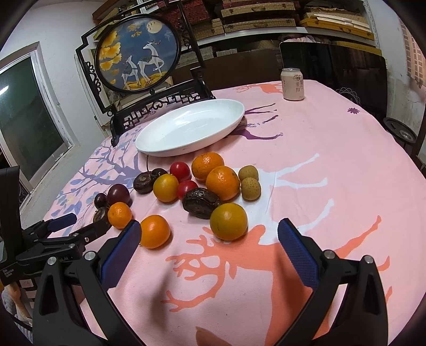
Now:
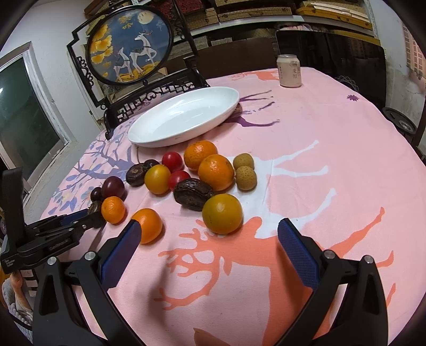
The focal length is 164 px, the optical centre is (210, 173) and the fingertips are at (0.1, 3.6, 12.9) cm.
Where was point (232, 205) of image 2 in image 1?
[238, 214]
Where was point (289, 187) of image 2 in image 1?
[290, 198]
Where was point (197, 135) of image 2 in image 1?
[204, 146]
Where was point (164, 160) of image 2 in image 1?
[172, 169]
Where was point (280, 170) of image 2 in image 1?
[282, 181]
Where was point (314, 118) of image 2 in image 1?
[315, 131]
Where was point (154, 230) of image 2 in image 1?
[162, 236]
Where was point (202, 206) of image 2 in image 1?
[210, 214]
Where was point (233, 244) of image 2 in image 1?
[238, 250]
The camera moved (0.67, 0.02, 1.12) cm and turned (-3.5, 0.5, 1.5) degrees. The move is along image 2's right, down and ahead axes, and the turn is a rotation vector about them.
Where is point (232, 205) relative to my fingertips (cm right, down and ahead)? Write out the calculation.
Match in image 1: (238, 214)
Lens distortion: small
Without the rotation = (238, 214) rotated by (3.5, -0.5, -1.5) degrees = (237, 203)
Disparity in x = 237 - 232 = 5 px, too small to triangulate
Depth by eye ≈ 13.6 cm
Right of the camera = (x - centre x) * depth / focal length = (232 - 210) * 13.6 / 164 = 1.8 cm
Down from the camera = (y - centre y) * depth / focal length = (205 - 173) * 13.6 / 164 = 2.7 cm
From the fingertips = (right, down, depth) - fingertips = (1.8, 2.7, 13.6) - (0.1, 3.6, 12.9) = (1.7, -0.9, 0.7) cm
Is that point where the fingertips would close? maybe
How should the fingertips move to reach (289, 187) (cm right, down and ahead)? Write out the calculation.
Match in image 1: (290, 198)
Lens distortion: small
Without the rotation = (290, 198) rotated by (3.5, -0.5, -1.5) degrees = (288, 186)
Disparity in x = 288 - 289 = -1 px, too small to triangulate
Depth by eye ≈ 16.2 cm
Right of the camera ≈ 8.4 cm
Down from the camera ≈ 1.5 cm
From the fingertips = (right, down, depth) - fingertips = (8.4, 1.5, 16.2) - (0.1, 3.6, 12.9) = (8.3, -2.1, 3.3) cm
Is that point where the fingertips would close? no
